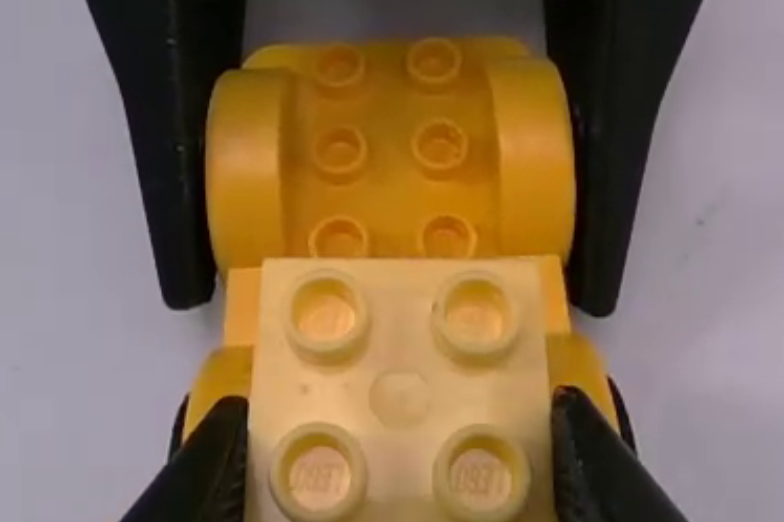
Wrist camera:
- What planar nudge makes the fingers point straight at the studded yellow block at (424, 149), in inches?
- Right by 0.1 inches; up by 0.8 inches.
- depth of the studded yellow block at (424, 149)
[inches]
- About 4.7 inches.
